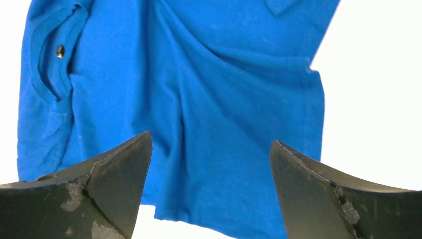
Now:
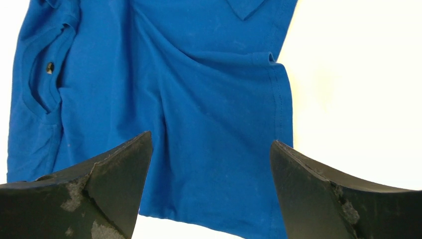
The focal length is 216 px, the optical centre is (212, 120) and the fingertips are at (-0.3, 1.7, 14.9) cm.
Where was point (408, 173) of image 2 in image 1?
out of view
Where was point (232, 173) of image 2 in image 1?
[251, 180]
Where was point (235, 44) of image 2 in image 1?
[265, 43]
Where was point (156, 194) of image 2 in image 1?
[171, 198]
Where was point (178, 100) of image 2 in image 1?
[198, 100]
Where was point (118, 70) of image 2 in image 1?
[134, 62]
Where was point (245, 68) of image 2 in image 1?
[275, 71]
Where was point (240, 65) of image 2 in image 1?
[270, 68]
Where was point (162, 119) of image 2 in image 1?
[181, 118]
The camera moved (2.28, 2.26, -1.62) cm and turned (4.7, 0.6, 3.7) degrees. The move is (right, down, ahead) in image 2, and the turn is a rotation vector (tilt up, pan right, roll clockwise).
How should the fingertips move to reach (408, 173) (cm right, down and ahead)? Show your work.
Match in image 1: out of view, so can't triangulate
Depth by eye ≈ 18.9 cm
Right of the camera ≈ 17.4 cm
Down from the camera ≈ 4.7 cm
From the fingertips = (right, down, depth) − fingertips = (17.4, 4.7, 18.9) − (-0.3, 1.7, 14.9) = (17.7, 3.0, 4.0) cm
If I closed now, would that point be between the fingertips? no
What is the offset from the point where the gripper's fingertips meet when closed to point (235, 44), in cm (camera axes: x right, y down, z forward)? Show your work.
Match in image 1: (265, 43)
Lens distortion: small
Corrected for the turn = (265, 43) rotated by (-4.7, -0.6, -3.7) degrees = (257, 60)
Parallax in x = 257 − 235 = 22 px
Pixels from centre = 257 − 212 = 45 px
Depth = (focal length × move right − pixels from centre × move ahead) ÷ parallax = (216 × 2.28 − 45 × (-1.62)) ÷ 22 = (492.48 − (-72.9)) ÷ 22 = 565.38 ÷ 22 = 25.7 cm
Right of the camera = (x − centre x) × depth ÷ focal length = (235 − 212) × 25.7 ÷ 216 = 2.7 cm
Down from the camera = (y − centre y) × depth ÷ focal length = (44 − 120) × 25.7 ÷ 216 = -9.0 cm
From the fingertips = (right, down, depth) − fingertips = (2.7, -9.0, 25.7) − (-0.3, 1.7, 14.9) = (3.0, -10.7, 10.8) cm
If I closed now, would that point be between the fingertips? no
